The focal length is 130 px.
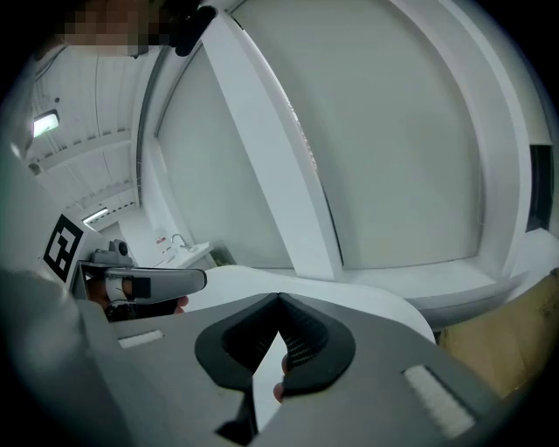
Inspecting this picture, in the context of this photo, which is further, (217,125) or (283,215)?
(217,125)

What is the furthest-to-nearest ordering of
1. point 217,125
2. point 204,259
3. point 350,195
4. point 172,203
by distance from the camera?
1. point 172,203
2. point 204,259
3. point 217,125
4. point 350,195

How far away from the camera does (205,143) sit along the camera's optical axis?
85.1 centimetres

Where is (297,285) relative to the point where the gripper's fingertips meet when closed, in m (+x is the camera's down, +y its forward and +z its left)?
(0.265, 0.556, -0.093)

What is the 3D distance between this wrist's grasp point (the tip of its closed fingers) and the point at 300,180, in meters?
0.455

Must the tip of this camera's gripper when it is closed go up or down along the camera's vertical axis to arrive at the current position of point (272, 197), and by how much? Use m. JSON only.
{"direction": "up", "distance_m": 0.178}

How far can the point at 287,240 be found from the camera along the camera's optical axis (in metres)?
0.643

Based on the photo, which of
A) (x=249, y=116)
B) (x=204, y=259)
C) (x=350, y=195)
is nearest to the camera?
(x=249, y=116)

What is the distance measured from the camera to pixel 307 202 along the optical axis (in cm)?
51.6

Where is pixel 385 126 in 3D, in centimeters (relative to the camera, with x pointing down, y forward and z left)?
(-40.7, 37.6, -42.7)

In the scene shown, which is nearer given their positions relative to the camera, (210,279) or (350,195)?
(350,195)

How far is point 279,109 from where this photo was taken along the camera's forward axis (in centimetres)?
43.1

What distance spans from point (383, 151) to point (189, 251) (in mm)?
1644

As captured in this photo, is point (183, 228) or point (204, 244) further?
point (183, 228)

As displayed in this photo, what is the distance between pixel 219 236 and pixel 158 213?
145.4 cm

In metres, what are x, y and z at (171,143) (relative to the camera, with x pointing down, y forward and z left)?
(-0.928, 1.088, 1.240)

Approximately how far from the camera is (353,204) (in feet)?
1.918

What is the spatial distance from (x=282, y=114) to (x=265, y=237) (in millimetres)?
738

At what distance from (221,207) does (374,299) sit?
1.171 m

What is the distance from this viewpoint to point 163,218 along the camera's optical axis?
158.2 cm

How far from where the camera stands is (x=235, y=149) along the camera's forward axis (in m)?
0.752

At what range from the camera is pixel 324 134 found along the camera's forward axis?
51.1cm

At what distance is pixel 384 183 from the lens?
0.476 m

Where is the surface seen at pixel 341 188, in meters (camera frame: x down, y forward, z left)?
(-0.178, 0.583, -0.285)

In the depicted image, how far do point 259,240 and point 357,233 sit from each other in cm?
66.1

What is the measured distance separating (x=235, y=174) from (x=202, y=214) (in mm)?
698

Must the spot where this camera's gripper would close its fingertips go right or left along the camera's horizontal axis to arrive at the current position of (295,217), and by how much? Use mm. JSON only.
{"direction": "right", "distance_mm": 70}
